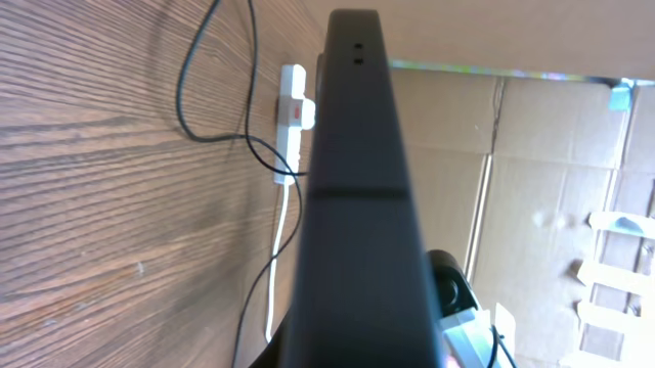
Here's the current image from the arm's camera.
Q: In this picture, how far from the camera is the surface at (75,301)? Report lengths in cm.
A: Approximately 24.6 centimeters.
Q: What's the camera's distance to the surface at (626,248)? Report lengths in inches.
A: Approximately 33.6 inches.
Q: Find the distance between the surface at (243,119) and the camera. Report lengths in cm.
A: Approximately 45.1 centimeters.
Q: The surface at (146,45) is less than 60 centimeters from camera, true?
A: Yes.
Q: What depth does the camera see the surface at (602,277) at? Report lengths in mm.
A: Approximately 871 millimeters.
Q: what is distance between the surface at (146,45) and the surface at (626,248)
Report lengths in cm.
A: Approximately 112.7 centimeters.
